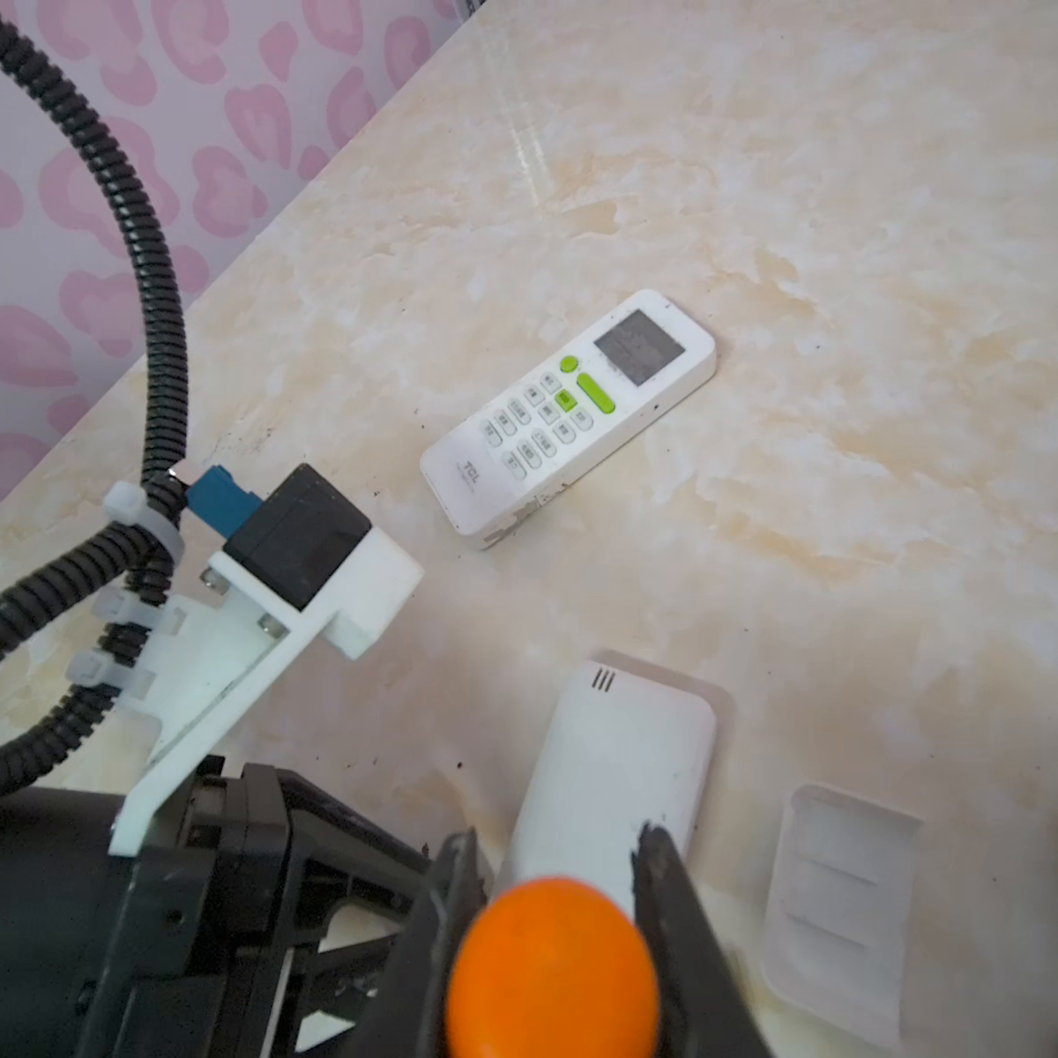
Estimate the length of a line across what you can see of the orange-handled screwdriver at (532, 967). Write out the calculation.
Real size ≈ 2.2 cm
Edges: (453, 967), (653, 967)
Apparent size = 653 - 453 = 200 px
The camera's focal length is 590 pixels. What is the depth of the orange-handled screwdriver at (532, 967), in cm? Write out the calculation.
Depth = focal length * real size / apparent size = 590 * 2.2 / 200 = 6.5 cm
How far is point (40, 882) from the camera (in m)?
0.117
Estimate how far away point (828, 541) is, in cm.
22.2
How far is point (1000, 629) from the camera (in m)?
0.192
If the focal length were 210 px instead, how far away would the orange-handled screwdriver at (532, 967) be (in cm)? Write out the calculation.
Depth = focal length * real size / apparent size = 210 * 2.2 / 200 = 2.3 cm
